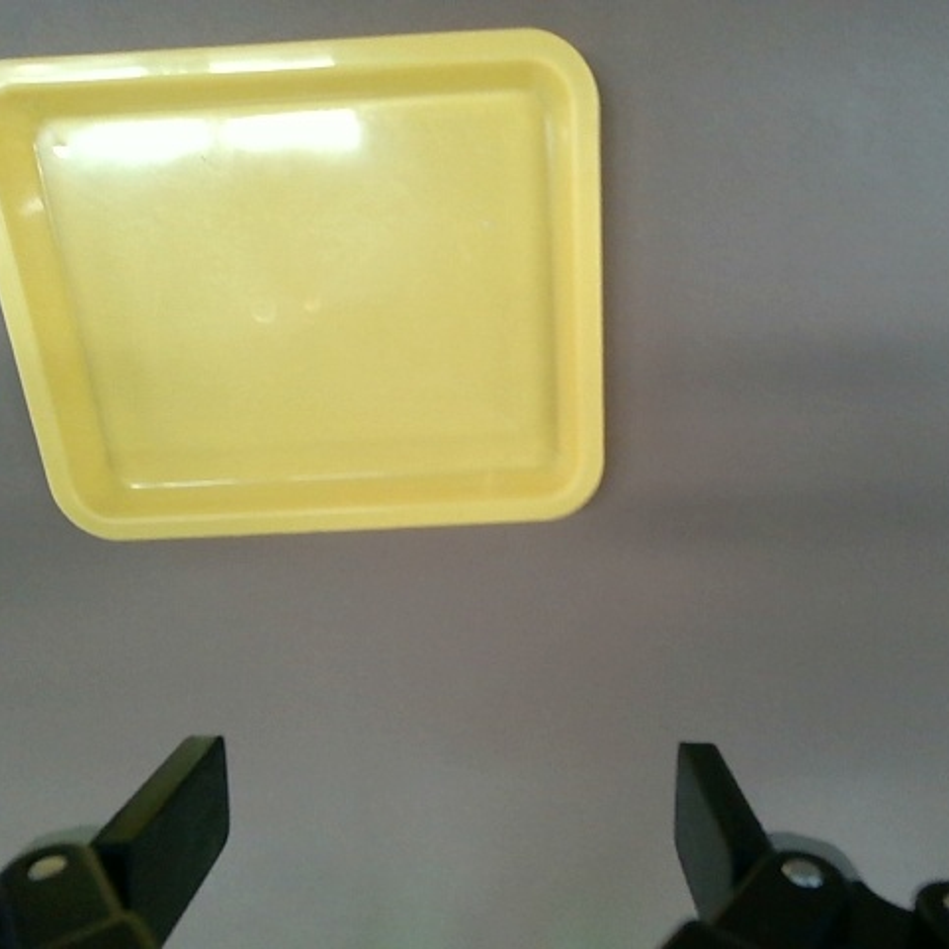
Q: lateral offset of the yellow tray located at (295, 267) from the gripper fingers?
(A) 110 millimeters to the left
(B) 110 millimeters to the right
A: A
Q: Would moving the gripper 600 millimeters in its pointing direction leave it still before the yellow tray located at (295, 267)?
(A) Yes
(B) No
A: B
